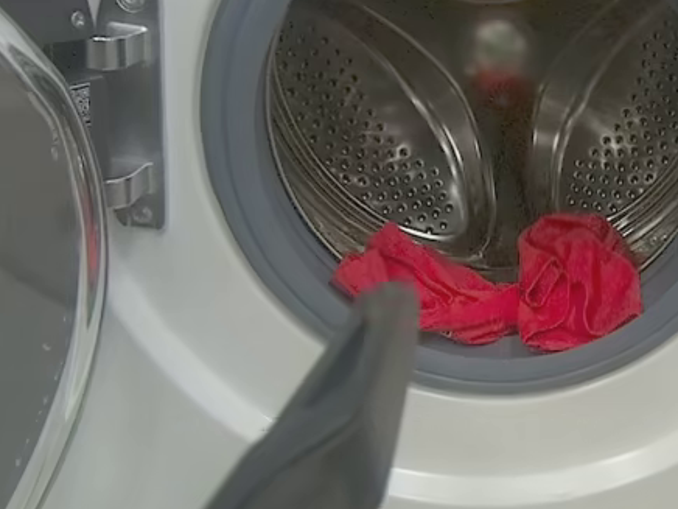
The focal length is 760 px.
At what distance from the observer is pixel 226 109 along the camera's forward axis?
0.455m

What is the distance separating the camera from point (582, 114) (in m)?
0.747

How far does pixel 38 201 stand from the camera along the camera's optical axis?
1.054 ft

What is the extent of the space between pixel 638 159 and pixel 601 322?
1.057 feet

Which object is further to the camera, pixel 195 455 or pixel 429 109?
pixel 429 109

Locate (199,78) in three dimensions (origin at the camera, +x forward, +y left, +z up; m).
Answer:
(0.455, 0.073, 0.097)

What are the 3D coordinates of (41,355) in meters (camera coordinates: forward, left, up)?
(0.335, 0.110, -0.039)

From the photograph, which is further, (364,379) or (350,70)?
(350,70)

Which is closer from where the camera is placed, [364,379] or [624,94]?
[364,379]

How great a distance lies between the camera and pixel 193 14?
44.1cm

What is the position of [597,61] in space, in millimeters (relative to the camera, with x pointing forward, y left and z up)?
(723, -255, 195)

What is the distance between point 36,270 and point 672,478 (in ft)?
1.311

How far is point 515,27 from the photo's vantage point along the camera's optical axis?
74.8 centimetres

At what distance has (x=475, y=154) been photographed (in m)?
0.804

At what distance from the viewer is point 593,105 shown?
2.425ft

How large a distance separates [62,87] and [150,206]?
20.4cm

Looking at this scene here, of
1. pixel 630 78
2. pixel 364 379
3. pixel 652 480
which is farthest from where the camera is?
pixel 630 78

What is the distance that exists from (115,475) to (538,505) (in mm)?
280

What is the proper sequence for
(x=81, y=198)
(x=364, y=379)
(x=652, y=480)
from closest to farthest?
(x=364, y=379) → (x=81, y=198) → (x=652, y=480)

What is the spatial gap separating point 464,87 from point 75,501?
0.496 meters

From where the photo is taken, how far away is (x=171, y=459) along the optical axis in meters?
0.543

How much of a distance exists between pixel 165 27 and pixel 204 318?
17.8cm

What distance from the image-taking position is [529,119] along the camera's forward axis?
776 mm
